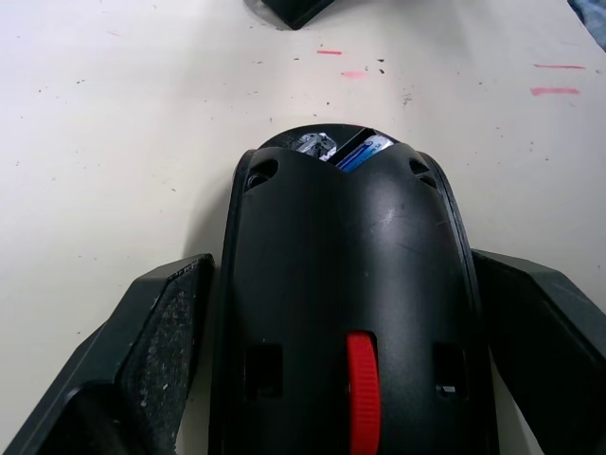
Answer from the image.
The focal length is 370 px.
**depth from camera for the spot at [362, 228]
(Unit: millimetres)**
88 mm.

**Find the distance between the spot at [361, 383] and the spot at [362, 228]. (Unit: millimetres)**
36 mm.

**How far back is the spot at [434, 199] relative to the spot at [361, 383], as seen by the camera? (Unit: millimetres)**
34 mm.

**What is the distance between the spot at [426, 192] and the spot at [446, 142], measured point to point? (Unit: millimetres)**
56 mm.

